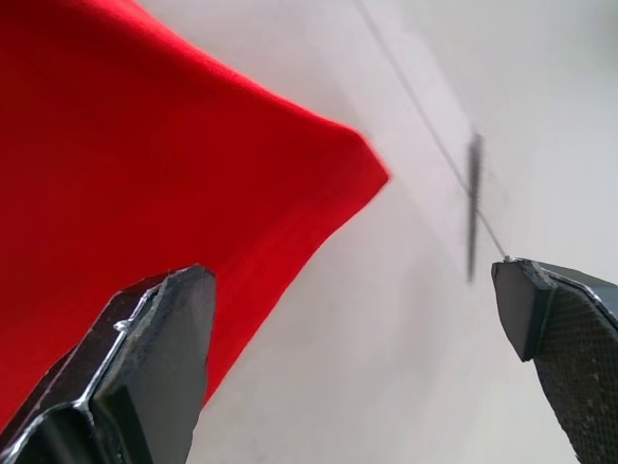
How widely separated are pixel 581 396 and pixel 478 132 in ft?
0.472

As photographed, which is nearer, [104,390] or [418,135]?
[104,390]

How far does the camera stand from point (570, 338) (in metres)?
0.073

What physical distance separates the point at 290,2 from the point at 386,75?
1.81 inches

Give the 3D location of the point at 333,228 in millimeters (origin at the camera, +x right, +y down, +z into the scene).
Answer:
(8, -1, 134)

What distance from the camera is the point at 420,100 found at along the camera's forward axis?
0.555ft

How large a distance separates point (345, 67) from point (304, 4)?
0.025 m

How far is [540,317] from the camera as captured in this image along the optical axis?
0.081m

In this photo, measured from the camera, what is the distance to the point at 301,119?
0.399 feet

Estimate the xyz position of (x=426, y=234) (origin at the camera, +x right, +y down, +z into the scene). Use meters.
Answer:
(0.047, 0.001, 0.163)

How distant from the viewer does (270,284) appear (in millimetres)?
118

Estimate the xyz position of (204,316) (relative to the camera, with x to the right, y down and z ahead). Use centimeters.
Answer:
(-2.3, 1.8, 9.0)

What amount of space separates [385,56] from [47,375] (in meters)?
0.149

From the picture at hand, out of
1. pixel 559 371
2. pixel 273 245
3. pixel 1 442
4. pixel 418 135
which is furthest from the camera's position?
pixel 418 135

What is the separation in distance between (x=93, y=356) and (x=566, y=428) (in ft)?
0.274

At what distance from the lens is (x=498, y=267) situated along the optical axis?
10.2 cm

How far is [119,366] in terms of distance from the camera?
0.060 metres

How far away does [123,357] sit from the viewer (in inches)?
2.41

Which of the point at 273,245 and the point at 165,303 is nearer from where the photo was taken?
the point at 165,303

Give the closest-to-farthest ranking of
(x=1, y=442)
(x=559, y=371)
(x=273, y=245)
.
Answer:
(x=1, y=442), (x=559, y=371), (x=273, y=245)

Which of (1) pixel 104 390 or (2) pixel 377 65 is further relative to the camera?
(2) pixel 377 65

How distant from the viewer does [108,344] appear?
2.47 inches
